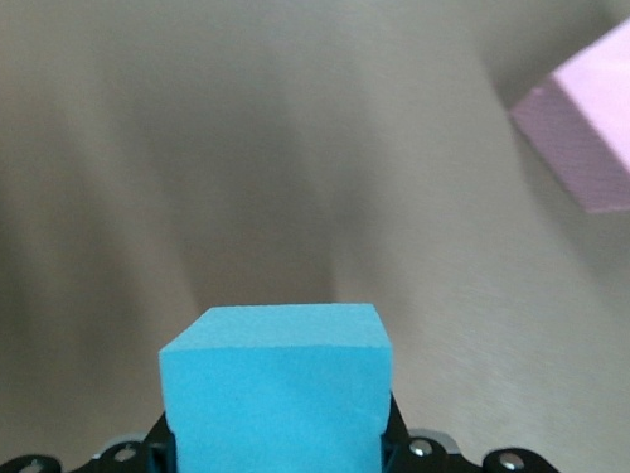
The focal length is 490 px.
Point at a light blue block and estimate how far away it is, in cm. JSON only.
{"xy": [275, 391], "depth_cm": 11.9}
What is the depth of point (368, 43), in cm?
24.2
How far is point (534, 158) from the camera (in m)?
0.231
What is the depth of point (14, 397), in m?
0.257
